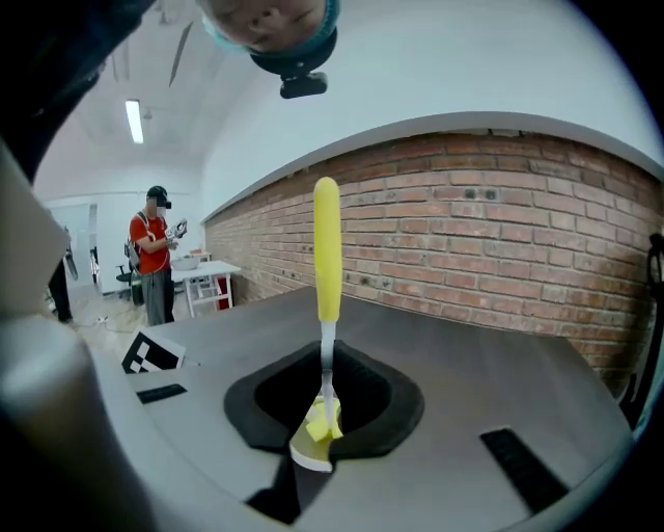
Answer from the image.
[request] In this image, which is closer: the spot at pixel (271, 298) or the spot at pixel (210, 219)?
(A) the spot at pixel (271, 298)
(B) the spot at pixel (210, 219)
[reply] A
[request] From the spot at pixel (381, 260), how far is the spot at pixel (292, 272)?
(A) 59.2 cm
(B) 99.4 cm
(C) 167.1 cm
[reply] A
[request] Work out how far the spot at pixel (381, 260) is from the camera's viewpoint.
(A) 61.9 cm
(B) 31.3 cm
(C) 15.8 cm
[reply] A
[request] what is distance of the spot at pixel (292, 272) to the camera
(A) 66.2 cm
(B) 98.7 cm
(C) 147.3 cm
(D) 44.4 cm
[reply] B
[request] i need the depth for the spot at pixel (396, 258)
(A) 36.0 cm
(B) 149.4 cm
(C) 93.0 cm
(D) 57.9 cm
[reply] D
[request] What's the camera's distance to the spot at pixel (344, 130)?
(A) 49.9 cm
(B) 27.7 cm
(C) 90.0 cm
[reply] A
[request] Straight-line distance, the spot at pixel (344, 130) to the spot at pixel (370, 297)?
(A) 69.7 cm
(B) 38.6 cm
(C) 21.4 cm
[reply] A
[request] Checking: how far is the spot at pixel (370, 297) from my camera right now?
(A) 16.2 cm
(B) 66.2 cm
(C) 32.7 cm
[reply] B
